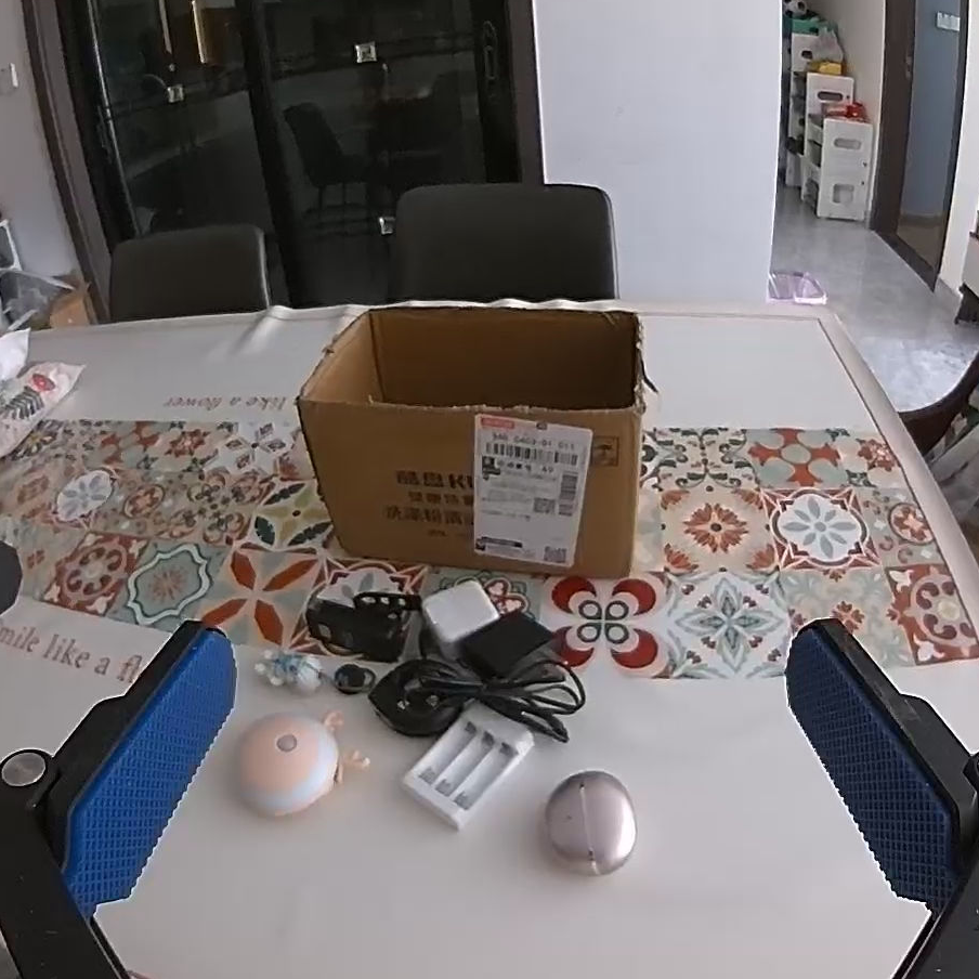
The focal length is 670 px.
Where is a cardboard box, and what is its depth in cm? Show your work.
Pixel: (480, 439)
Edges: (303, 432), (639, 445)
Apparent size = sqrt((639 - 303)^2 + (445 - 432)^2) = 336 px
Real size: about 22.9 cm
Distance = focal length * real size / apparent size = 670 * 22.9 / 336 = 45.7 cm
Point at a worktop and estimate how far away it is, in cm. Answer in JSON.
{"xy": [772, 774], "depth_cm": 34.9}
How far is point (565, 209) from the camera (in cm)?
102.3
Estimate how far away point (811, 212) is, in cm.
358.5
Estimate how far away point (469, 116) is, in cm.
164.5
